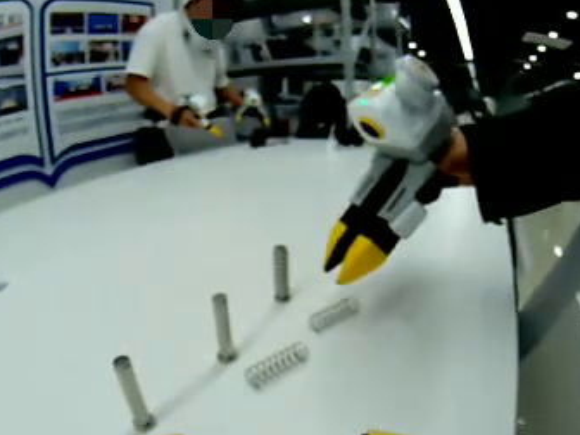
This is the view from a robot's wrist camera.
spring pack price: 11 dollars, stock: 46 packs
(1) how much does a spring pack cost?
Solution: 11 dollars
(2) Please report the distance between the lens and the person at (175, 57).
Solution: 139 cm
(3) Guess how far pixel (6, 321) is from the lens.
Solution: 31 cm
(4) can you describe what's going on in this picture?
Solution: someone in a dark sleeve is holding a grey and white gripper with yellow tips over a white table. there are metal posts standing on the table and loose coil springs lying next to them. in the background another person is working with similar-looking devices near some display boards.
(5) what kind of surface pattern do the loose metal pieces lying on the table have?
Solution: they have a spiral, coiled wire pattern.
